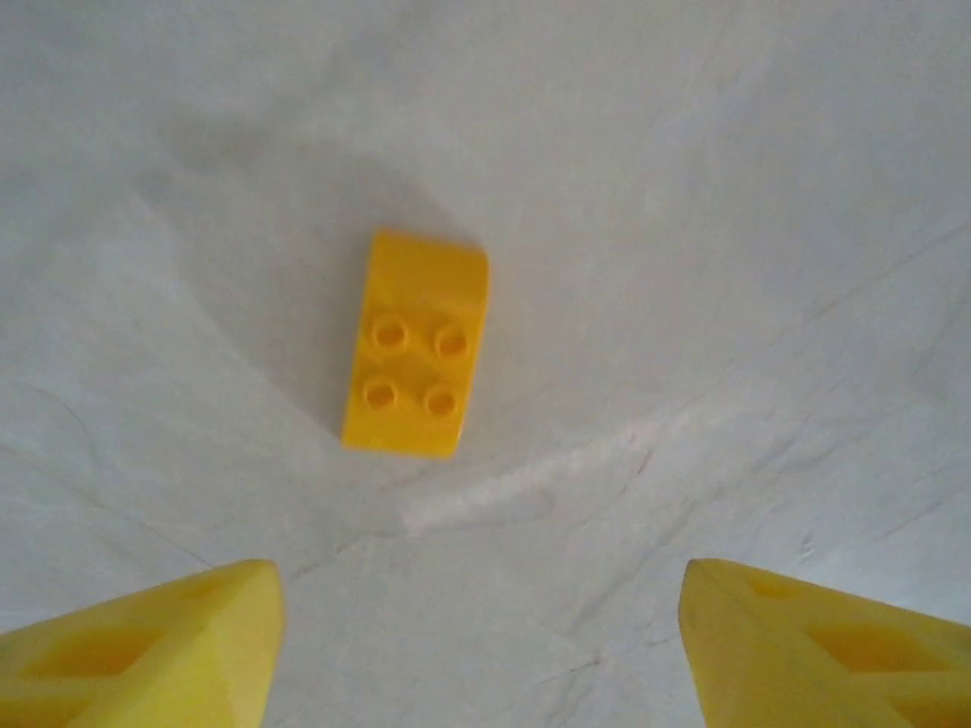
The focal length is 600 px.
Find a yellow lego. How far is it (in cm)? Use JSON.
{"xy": [427, 294], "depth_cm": 15.3}
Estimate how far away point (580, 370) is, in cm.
18.5
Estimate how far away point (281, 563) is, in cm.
18.6
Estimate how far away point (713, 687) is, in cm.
8.2
